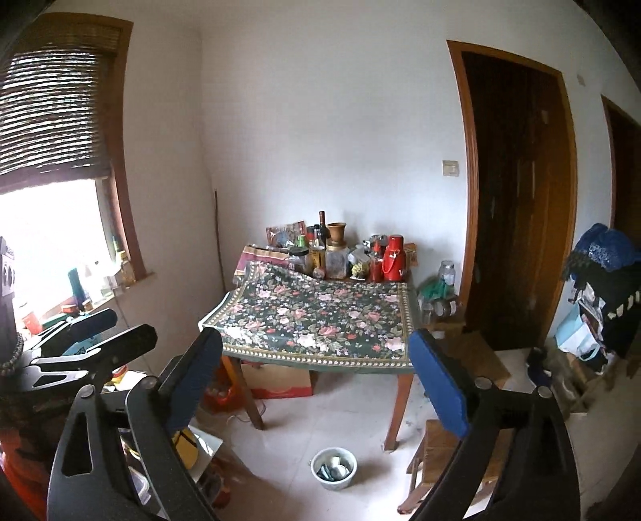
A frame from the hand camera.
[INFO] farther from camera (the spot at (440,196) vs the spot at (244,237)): The spot at (244,237).
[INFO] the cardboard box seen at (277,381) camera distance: 1.24 m.
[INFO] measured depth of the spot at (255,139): 1.29 m.
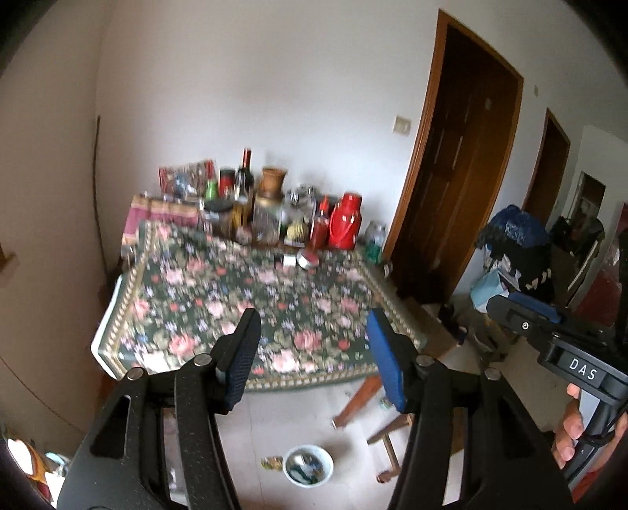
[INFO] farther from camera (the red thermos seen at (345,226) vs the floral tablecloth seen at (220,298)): The red thermos.
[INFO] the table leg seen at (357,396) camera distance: 0.74 m.
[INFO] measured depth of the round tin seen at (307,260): 0.69 m.
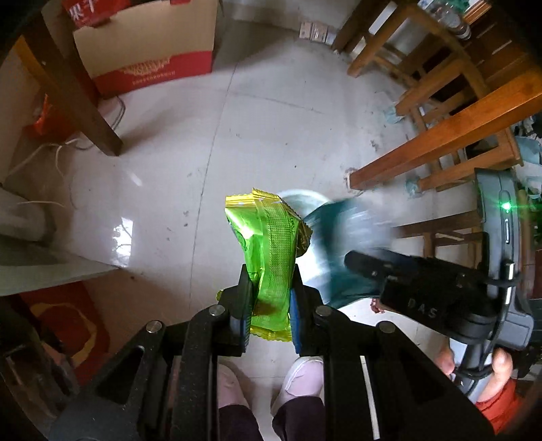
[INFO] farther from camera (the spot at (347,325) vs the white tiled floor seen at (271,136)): The white tiled floor seen at (271,136).
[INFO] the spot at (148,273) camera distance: 0.40 m.
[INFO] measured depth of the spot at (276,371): 0.43 m.
